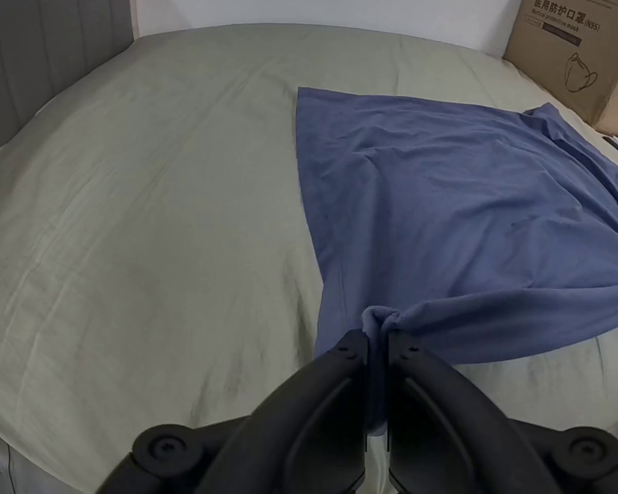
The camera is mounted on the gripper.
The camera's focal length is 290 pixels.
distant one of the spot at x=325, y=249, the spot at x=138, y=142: The spot at x=138, y=142
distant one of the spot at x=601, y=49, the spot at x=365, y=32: The spot at x=365, y=32
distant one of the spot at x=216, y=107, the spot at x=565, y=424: The spot at x=216, y=107
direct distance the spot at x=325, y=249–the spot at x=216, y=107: 30.5 cm
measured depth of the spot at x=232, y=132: 35.8 cm
